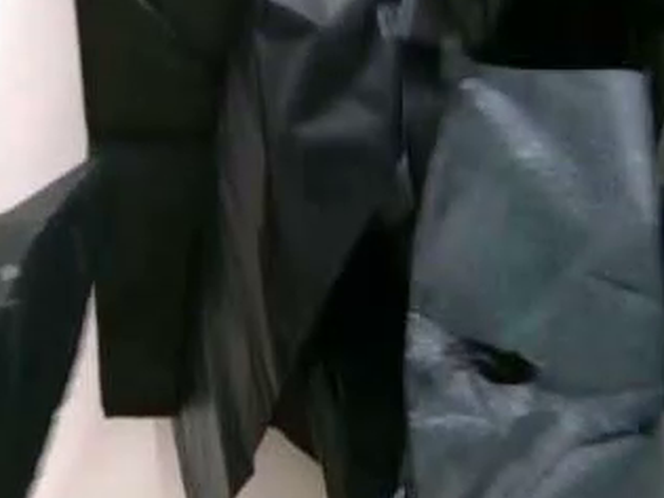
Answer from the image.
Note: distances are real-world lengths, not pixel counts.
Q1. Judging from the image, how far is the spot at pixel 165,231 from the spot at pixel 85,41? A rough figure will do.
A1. around 7 centimetres

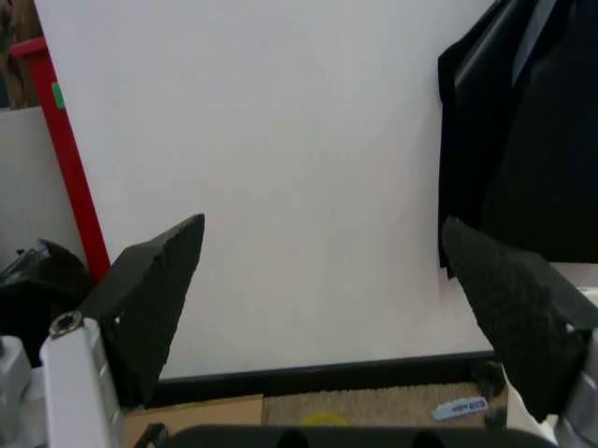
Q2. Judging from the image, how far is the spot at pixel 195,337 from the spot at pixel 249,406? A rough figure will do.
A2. around 15 centimetres

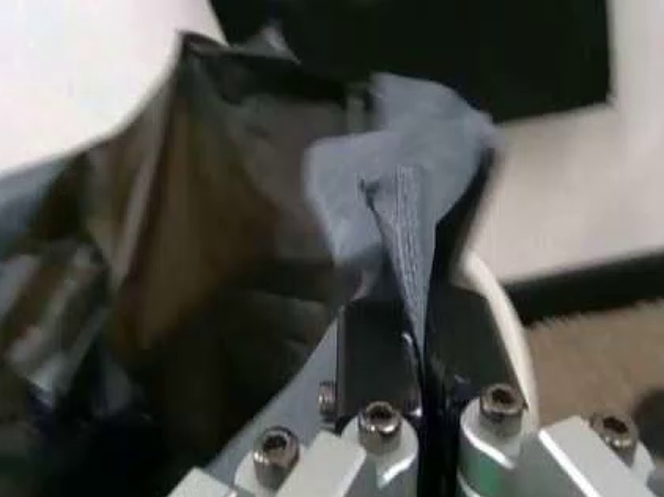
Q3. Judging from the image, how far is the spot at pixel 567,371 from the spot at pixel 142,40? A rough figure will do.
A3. around 50 centimetres

